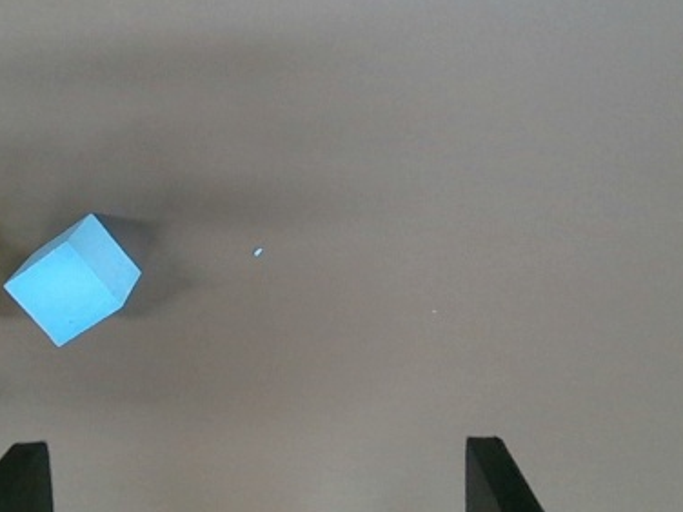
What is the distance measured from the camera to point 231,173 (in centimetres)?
51.5

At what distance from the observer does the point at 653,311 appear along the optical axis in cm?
57.1

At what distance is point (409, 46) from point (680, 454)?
420mm

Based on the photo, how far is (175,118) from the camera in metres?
0.497

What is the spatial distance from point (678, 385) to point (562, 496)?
0.139 m

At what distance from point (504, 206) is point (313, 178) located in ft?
0.474

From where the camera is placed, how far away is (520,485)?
0.430 feet

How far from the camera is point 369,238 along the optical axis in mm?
539

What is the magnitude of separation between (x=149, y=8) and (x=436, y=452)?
1.396 ft

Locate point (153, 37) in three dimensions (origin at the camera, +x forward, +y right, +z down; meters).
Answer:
(0.474, -0.132, -0.153)

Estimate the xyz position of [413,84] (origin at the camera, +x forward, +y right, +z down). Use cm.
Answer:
(49.5, 5.1, -12.2)

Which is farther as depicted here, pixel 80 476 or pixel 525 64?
pixel 80 476

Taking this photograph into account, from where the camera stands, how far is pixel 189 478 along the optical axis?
2.028 ft

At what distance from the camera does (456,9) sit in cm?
47.6

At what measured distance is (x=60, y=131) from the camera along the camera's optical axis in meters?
0.498

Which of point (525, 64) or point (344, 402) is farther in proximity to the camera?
point (344, 402)

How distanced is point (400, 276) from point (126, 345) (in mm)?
227

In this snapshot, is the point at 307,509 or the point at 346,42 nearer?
the point at 346,42

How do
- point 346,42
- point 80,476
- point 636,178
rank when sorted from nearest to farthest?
1. point 346,42
2. point 636,178
3. point 80,476

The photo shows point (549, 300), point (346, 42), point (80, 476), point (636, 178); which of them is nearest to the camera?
point (346, 42)

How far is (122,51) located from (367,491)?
1.368 feet

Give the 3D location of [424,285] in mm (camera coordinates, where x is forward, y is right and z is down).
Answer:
(555, 63, 22)

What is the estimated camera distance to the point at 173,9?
18.43 inches
